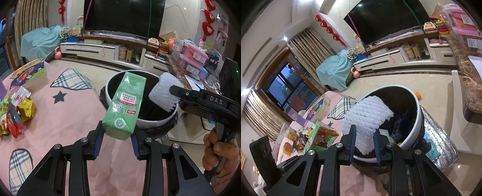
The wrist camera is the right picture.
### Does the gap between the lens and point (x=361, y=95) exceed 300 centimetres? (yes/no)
no

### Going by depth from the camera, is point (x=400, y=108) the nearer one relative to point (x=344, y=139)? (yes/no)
no

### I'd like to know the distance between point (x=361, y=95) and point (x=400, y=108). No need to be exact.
115 centimetres

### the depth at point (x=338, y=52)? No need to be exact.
233 centimetres

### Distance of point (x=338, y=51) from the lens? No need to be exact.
228 centimetres

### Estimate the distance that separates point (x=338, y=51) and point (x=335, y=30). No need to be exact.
78 centimetres

